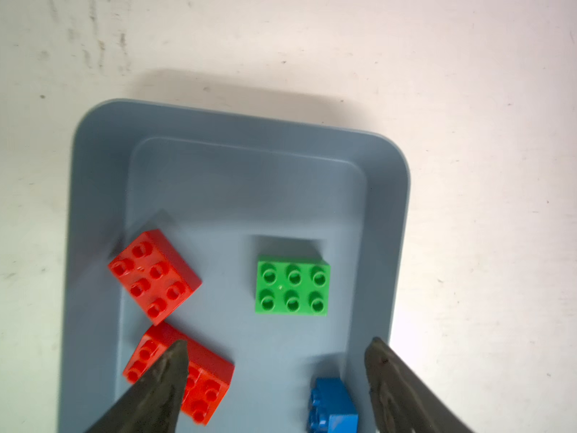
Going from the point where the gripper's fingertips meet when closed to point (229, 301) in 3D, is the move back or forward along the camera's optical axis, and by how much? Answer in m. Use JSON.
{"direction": "forward", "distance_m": 0.082}

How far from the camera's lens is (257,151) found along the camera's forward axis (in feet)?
0.561

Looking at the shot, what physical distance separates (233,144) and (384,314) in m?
0.145

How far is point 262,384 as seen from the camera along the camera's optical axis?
185 millimetres

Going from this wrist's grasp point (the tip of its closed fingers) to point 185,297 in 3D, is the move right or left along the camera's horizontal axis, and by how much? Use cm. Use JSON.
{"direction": "left", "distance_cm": 6.3}

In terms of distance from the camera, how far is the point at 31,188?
16.0 centimetres

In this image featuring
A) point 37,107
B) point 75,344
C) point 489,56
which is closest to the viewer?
point 75,344

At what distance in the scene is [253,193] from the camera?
0.173 m

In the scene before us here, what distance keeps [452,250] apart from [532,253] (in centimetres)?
6.5

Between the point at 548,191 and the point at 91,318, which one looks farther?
the point at 548,191

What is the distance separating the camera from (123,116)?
5.27 inches

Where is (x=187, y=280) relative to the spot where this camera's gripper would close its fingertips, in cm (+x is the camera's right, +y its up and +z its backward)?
(-6.2, 1.0, -6.0)

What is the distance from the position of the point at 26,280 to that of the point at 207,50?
19.7 centimetres

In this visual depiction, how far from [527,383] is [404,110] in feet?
0.742

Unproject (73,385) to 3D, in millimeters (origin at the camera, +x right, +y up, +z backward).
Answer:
(-124, -91, -137)

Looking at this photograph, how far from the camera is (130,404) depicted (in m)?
0.063

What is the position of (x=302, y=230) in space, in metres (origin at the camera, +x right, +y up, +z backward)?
(0.010, -0.009, -0.179)

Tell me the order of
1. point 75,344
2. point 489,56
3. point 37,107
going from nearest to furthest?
point 75,344 < point 37,107 < point 489,56

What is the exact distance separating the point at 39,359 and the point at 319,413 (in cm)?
20.1

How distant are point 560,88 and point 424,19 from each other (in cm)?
11.5

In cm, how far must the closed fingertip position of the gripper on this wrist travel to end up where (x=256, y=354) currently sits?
10.2

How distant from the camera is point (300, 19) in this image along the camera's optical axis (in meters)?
0.168

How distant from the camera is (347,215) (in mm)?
181

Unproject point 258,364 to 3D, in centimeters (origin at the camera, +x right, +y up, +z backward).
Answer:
(-2.3, -10.4, -18.4)

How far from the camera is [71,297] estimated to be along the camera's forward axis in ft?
0.431

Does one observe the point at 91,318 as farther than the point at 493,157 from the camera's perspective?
No

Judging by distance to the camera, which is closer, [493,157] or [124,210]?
[124,210]
